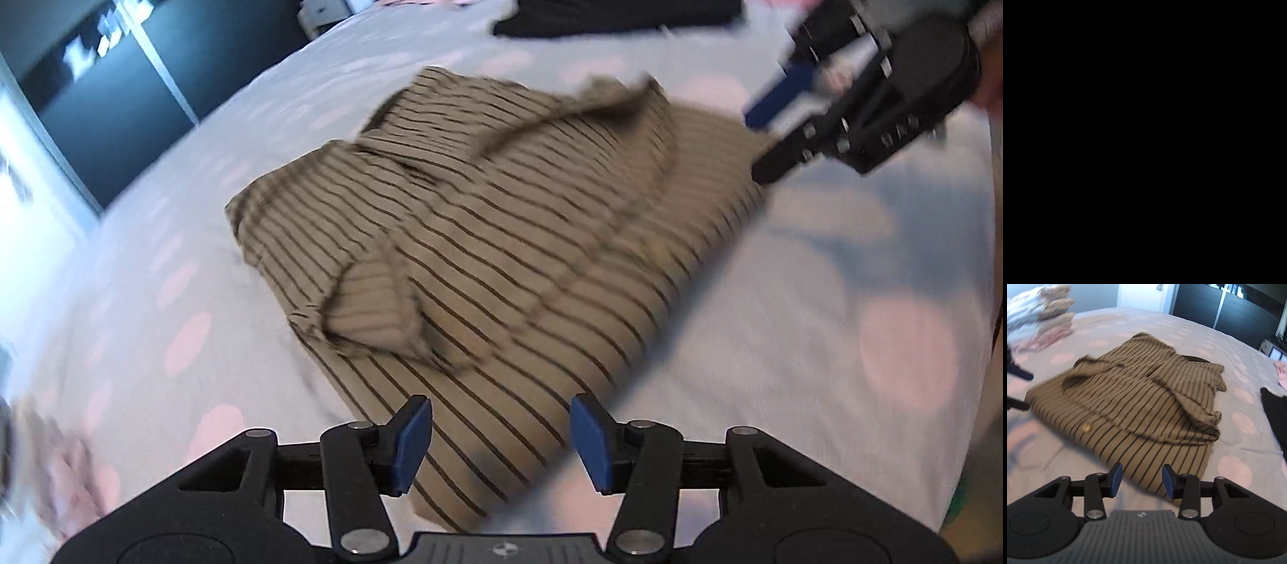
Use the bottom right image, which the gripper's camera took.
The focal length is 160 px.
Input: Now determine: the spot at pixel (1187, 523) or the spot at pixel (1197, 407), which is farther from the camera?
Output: The spot at pixel (1197, 407)
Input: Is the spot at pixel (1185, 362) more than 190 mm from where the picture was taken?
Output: Yes
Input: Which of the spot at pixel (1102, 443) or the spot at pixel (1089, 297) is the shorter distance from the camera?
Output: The spot at pixel (1102, 443)
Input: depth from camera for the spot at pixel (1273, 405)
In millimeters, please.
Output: Approx. 397 mm
